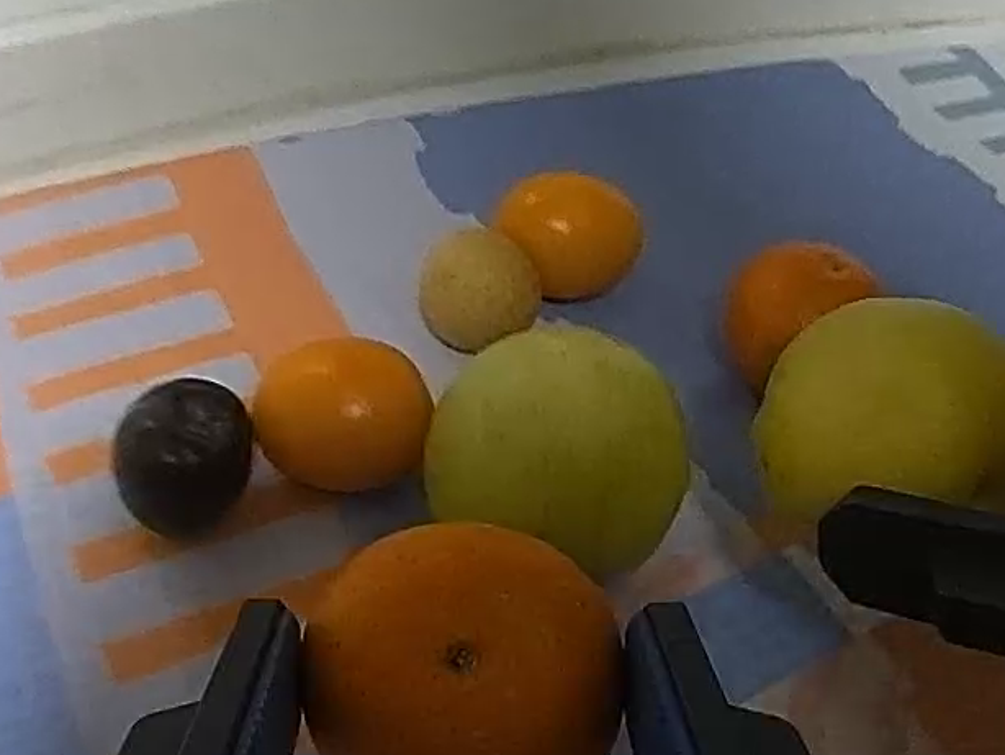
Q1. In a horizontally flipped copy of this image, which side of the small tan fruit seen at (478, 285) would the dark plum be on, right or left?
A1. right

Q2. To grab the dark plum, should the gripper move toward the left or right side of the image?
A2. left

